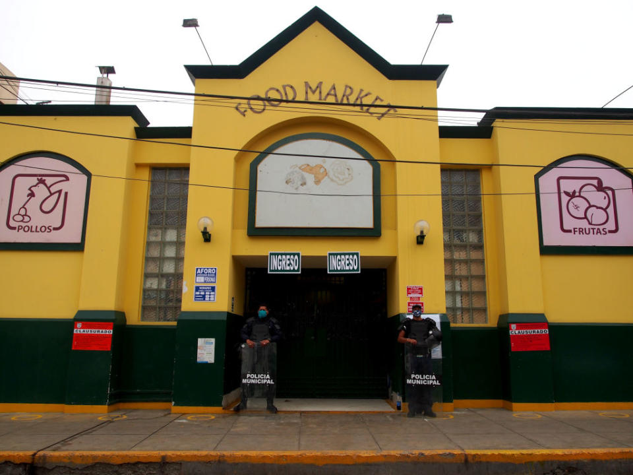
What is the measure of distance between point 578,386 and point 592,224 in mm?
3434

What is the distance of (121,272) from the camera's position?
1054cm

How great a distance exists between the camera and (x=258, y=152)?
991cm

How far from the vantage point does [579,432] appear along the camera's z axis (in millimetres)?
7980

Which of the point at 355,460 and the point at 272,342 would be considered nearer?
the point at 355,460

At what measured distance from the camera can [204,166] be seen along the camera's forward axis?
10617 mm

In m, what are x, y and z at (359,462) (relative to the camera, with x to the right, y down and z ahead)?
(0.58, 3.08, 6.77)

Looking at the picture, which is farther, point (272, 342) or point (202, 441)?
point (272, 342)

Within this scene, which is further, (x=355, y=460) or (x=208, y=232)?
(x=208, y=232)

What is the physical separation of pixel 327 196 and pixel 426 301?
3.01m

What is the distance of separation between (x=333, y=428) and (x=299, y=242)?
3836 millimetres

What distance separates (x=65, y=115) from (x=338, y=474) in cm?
931

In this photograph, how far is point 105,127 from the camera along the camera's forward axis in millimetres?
10914

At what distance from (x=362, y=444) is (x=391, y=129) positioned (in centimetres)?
653

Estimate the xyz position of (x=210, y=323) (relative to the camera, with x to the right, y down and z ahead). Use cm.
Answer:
(-214, 173, 992)

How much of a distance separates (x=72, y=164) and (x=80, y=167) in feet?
0.72

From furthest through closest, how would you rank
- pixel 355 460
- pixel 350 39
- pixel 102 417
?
pixel 350 39 > pixel 102 417 > pixel 355 460

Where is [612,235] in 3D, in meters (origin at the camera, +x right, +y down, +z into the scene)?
(6.37, -0.04, 10.66)

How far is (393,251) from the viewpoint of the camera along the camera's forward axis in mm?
10492

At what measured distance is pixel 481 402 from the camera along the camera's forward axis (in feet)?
33.9

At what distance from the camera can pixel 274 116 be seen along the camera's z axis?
10859mm

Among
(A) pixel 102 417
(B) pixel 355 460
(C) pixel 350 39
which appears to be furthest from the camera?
(C) pixel 350 39

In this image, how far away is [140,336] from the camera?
34.7 ft
